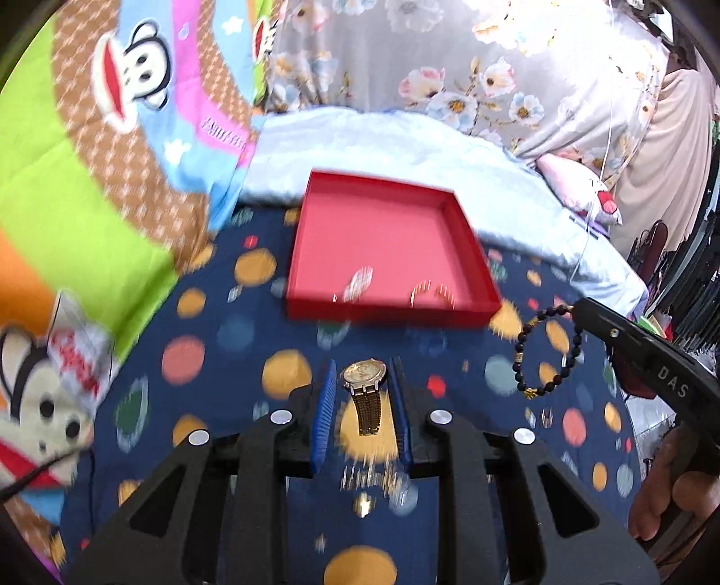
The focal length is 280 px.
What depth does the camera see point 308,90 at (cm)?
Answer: 92.3 cm
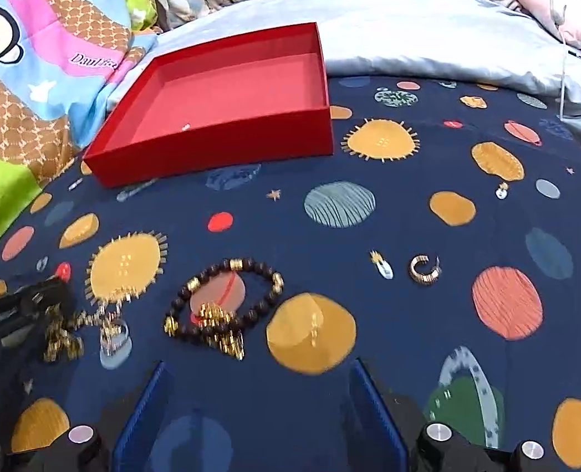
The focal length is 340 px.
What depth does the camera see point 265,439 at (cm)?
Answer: 13.4 cm
